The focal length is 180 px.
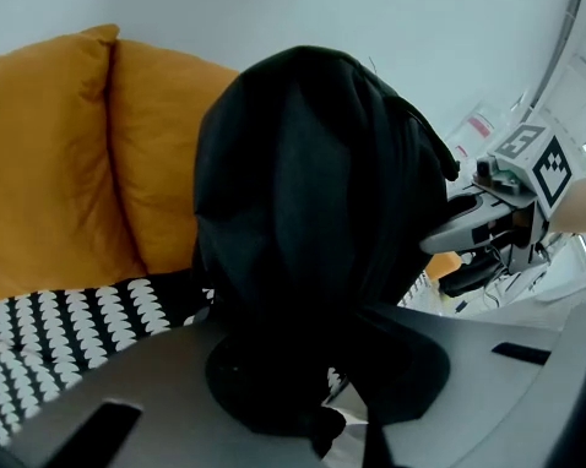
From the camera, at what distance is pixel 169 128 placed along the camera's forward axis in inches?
8.37

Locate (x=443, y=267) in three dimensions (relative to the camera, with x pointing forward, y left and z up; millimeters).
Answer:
(687, -672, -177)

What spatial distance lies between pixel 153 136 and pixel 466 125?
5.337 ft

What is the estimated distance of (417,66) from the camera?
0.413m

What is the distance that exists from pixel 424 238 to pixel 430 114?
3.319ft

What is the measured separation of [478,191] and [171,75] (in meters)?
0.417

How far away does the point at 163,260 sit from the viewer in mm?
323

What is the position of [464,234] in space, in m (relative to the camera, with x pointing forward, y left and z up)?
(0.132, -0.159, -0.006)

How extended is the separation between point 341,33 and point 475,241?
0.555 m

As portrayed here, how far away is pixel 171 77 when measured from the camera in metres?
0.173

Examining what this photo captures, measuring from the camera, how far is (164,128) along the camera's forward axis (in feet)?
0.690

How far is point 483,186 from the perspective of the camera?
0.147 meters

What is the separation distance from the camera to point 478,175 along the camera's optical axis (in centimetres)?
15.1

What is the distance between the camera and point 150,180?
0.238 meters

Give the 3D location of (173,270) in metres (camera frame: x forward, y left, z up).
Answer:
(0.348, 0.239, -0.077)

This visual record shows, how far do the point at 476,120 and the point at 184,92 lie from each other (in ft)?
5.205

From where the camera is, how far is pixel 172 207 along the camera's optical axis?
0.269m
